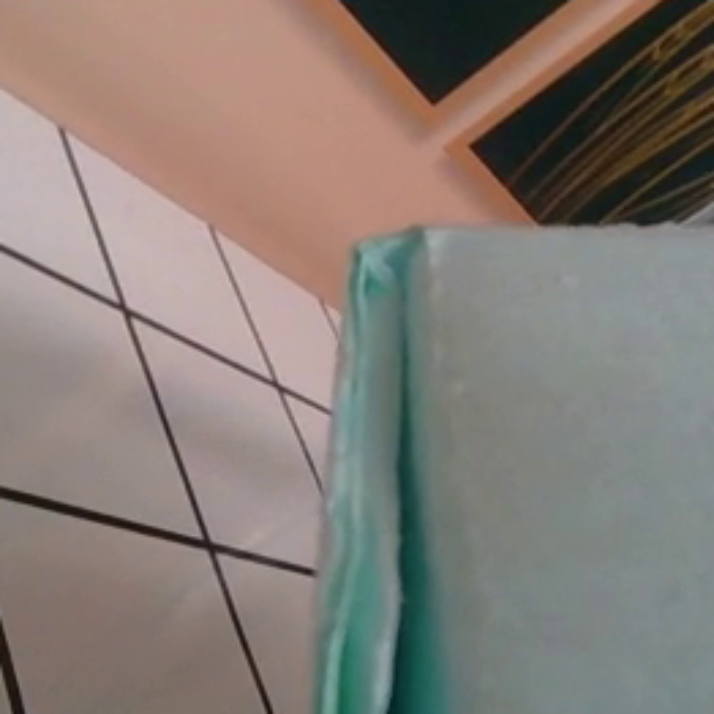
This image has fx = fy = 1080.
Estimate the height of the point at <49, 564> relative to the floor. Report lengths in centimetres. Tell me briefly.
It's 0.0 cm up.
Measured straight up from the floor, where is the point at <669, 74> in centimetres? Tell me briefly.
It's 22.2 cm up.
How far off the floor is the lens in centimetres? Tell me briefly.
The camera is at 16.5 cm.
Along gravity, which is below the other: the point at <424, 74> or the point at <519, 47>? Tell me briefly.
It's the point at <424, 74>.
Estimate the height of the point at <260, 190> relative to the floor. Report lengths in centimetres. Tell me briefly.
Its height is 1.9 cm.
